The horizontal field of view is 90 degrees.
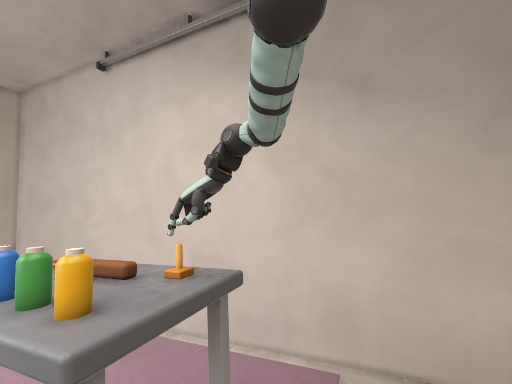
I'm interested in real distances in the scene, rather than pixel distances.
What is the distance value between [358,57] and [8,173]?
377.2cm

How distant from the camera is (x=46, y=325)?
349 millimetres

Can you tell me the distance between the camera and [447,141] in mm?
1310

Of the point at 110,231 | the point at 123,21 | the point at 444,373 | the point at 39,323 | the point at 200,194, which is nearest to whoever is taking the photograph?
the point at 39,323

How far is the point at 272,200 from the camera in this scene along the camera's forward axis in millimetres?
1681

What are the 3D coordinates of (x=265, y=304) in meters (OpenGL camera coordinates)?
(0.062, -0.736, -1.659)

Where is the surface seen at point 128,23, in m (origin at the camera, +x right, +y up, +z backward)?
(-1.027, 1.358, -2.044)

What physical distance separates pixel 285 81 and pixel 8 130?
154.04 inches

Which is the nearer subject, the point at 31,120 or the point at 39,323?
the point at 39,323

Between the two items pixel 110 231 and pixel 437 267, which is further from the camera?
pixel 110 231

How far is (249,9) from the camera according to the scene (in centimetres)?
30.5

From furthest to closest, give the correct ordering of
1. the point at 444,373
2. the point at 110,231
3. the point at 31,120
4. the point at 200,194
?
1. the point at 31,120
2. the point at 110,231
3. the point at 444,373
4. the point at 200,194

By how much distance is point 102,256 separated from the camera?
2.323 m

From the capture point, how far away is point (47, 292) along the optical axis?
0.432 metres

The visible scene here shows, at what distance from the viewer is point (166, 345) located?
1733 mm

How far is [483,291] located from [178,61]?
247.9 centimetres

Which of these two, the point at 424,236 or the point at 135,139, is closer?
the point at 424,236

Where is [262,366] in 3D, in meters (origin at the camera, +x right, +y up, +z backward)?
(0.037, -1.001, -1.455)

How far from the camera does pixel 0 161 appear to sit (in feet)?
9.370

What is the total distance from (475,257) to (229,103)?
1.711 meters

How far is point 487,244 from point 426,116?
2.295 ft

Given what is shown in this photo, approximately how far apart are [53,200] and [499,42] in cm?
372.6

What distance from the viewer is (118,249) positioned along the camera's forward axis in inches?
88.32
